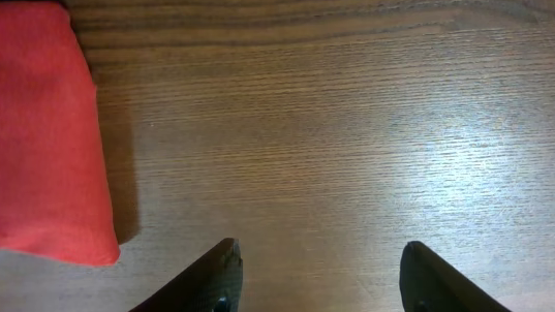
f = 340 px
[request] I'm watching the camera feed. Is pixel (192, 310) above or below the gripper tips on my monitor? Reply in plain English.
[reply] In the photo, pixel (192, 310) is below the gripper tips.
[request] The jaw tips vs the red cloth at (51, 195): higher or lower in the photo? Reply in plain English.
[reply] In the photo, the jaw tips appear lower than the red cloth at (51, 195).
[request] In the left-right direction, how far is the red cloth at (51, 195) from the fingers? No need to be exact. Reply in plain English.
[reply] Lining my fingers up with the red cloth at (51, 195) takes a sideways move of 0.15 meters to the left.
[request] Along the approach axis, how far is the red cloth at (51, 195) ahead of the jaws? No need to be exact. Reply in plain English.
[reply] Along the gripper's pointing direction, the red cloth at (51, 195) lies ahead of the fingertips by 0.08 meters.
